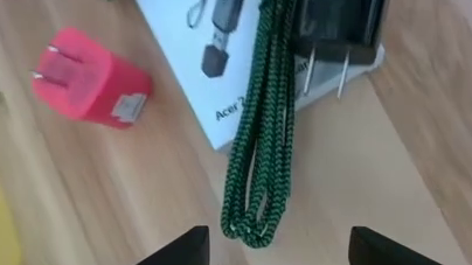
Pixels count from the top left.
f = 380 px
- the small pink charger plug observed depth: 16.1 centimeters
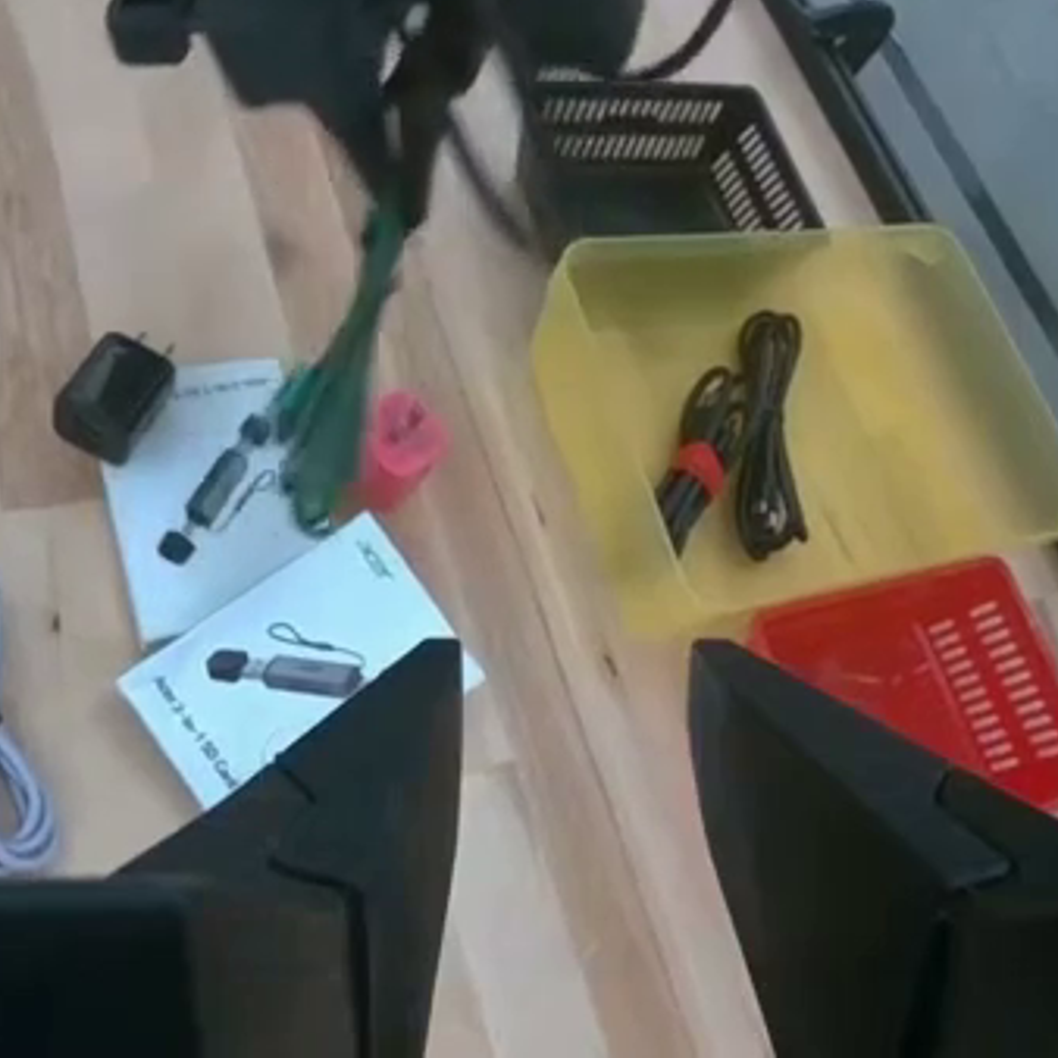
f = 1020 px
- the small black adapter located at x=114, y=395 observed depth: 38.7 centimeters
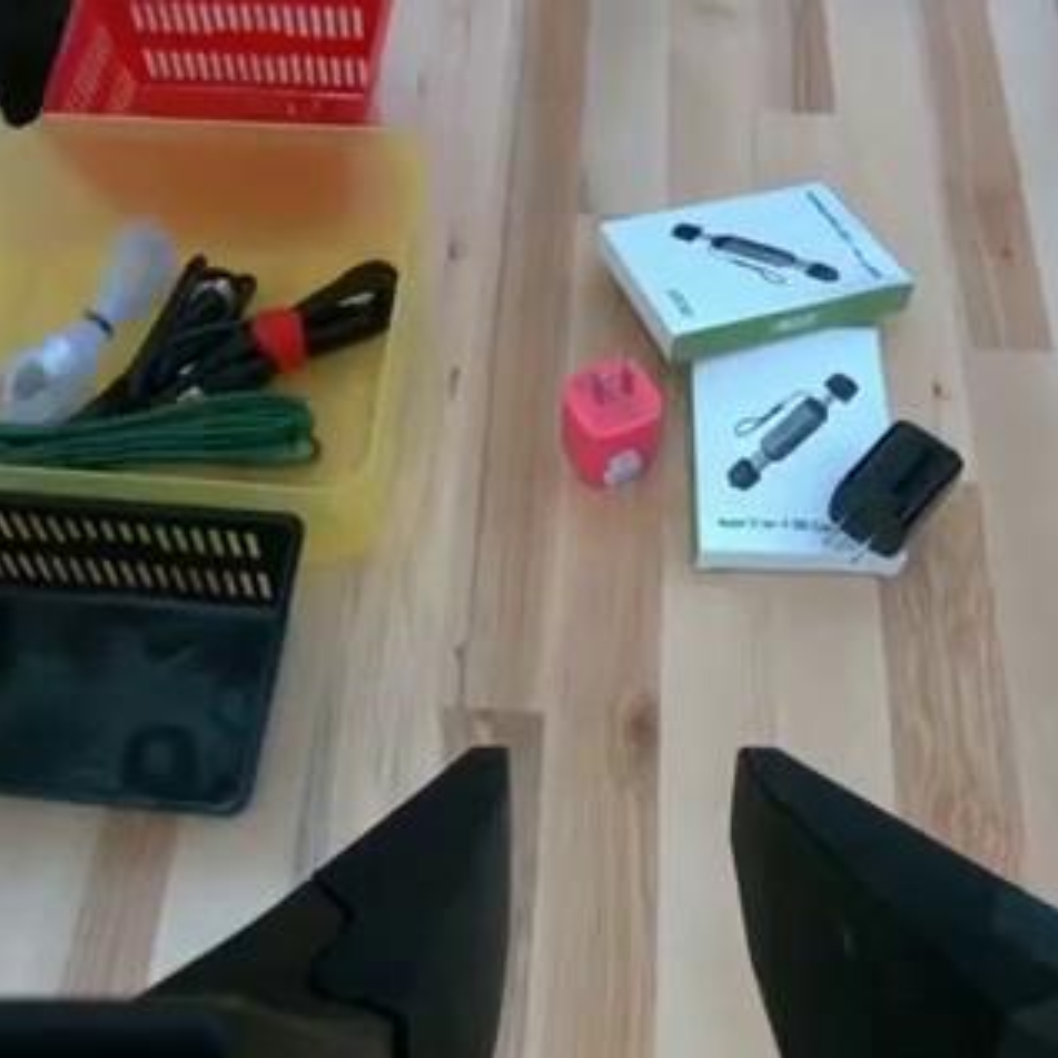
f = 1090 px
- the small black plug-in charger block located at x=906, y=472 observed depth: 40.8 centimeters
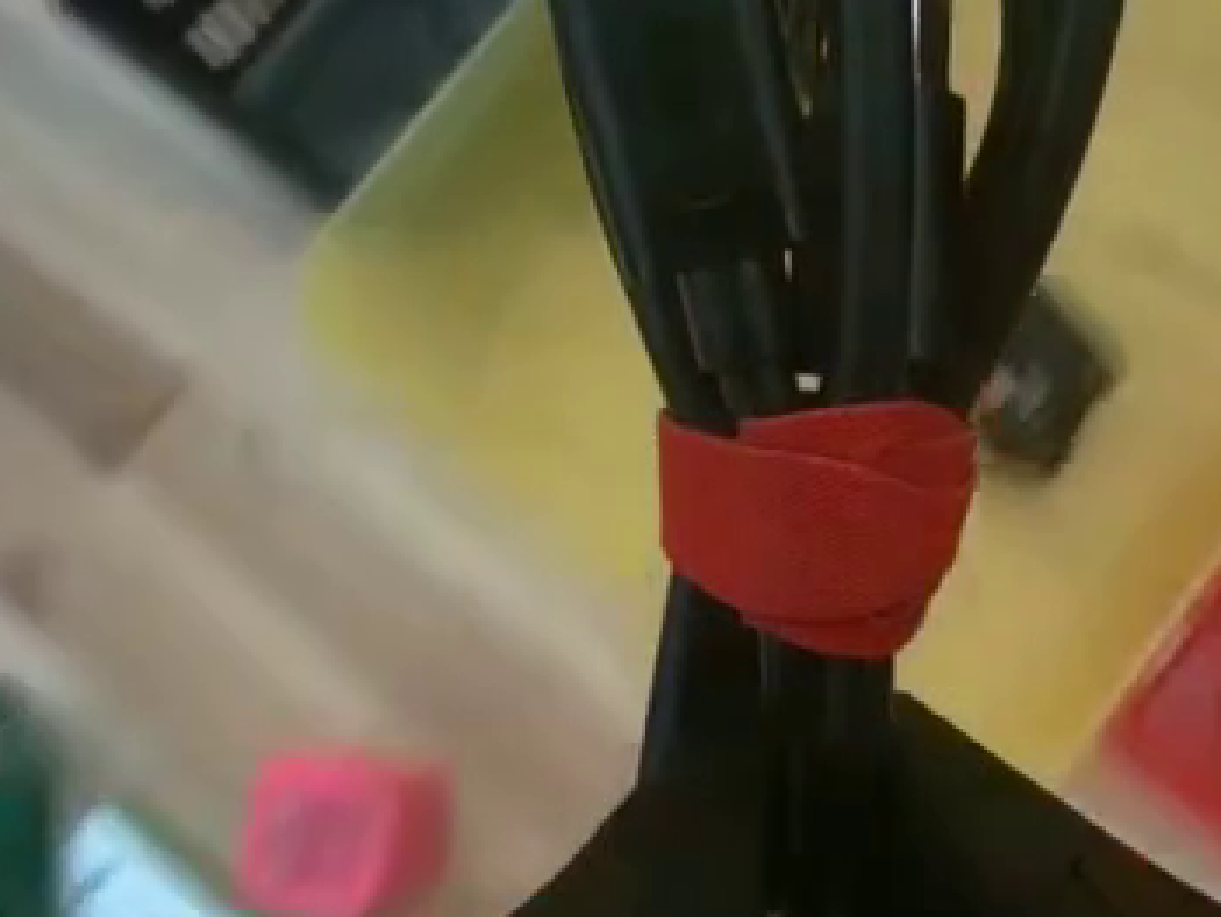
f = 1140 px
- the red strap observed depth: 8.4 centimeters
